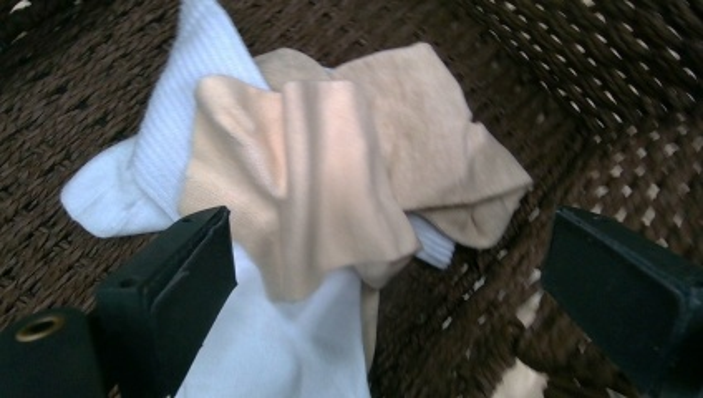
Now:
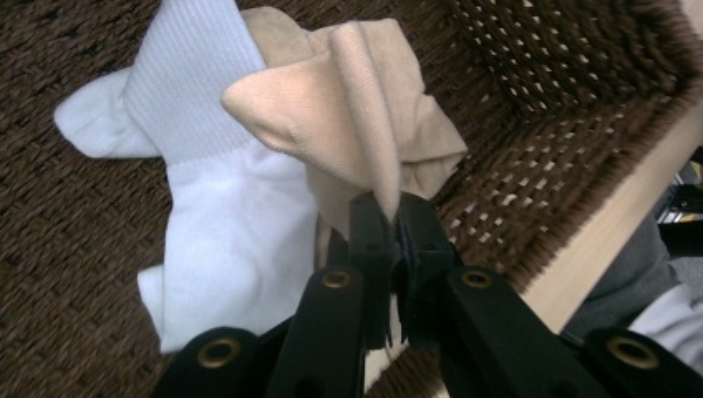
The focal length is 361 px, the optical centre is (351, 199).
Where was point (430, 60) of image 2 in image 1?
[471, 84]
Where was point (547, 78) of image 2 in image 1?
[622, 84]
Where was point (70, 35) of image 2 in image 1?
[80, 108]
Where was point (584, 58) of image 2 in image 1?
[674, 53]
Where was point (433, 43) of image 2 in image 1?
[472, 66]
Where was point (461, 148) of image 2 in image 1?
[525, 180]
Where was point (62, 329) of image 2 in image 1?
out of view
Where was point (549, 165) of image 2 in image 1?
[652, 190]
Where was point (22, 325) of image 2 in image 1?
out of view
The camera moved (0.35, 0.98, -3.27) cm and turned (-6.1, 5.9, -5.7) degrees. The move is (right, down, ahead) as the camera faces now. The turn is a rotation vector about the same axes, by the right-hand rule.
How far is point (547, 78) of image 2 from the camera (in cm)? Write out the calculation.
Same point in image 1: (622, 84)
Lens distortion: small
Corrected for the turn = (622, 84) rotated by (6.1, -5.9, 5.7) degrees = (587, 75)
Shift in x = 587 - 547 = 40 px
Pixels from centre = 587 - 351 = 236 px
Depth = (focal length · move right - pixels from centre · move ahead) / shift = (361 · 0.35 - 236 · (-3.27)) / 40 = (126.35 - (-771.72)) / 40 = 898.07 / 40 = 22.5 cm
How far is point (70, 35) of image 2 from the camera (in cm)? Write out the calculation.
Same point in image 1: (80, 108)
Lens distortion: small
Corrected for the turn = (80, 108) rotated by (6.1, -5.9, 5.7) degrees = (18, 23)
Shift in x = 18 - 70 = -52 px
Pixels from centre = 18 - 351 = -333 px
Depth = (focal length · move right - pixels from centre · move ahead) / shift = (361 · 0.35 - (-333) · (-3.27)) / (-52) = (126.35 - 1088.91) / (-52) = -962.56 / (-52) = 18.5 cm
